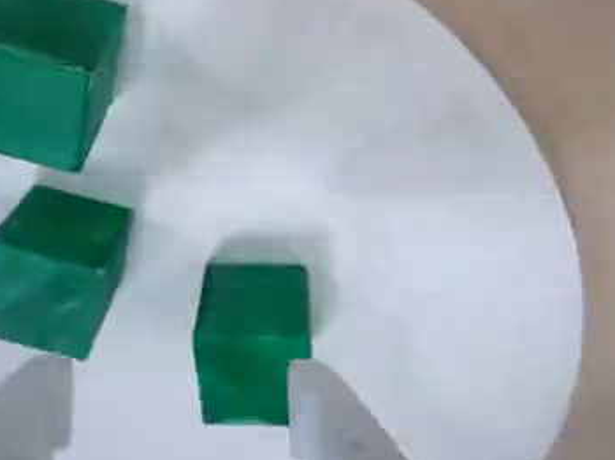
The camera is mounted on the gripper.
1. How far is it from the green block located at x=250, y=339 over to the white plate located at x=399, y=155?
approx. 0.034 meters
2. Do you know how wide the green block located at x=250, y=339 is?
approx. 0.017 meters
